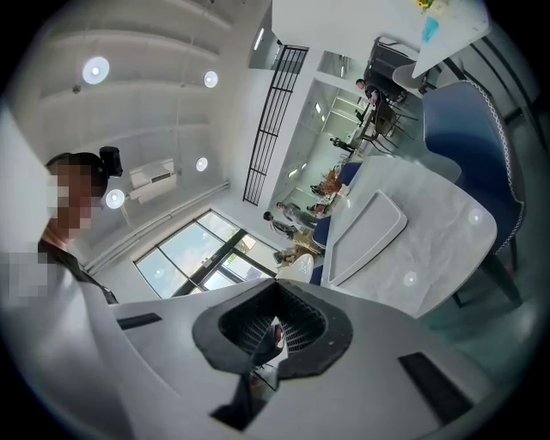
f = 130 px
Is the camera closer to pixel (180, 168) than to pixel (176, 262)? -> No
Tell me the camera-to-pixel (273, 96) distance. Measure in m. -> 3.18 m
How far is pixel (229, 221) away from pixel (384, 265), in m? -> 4.98 m
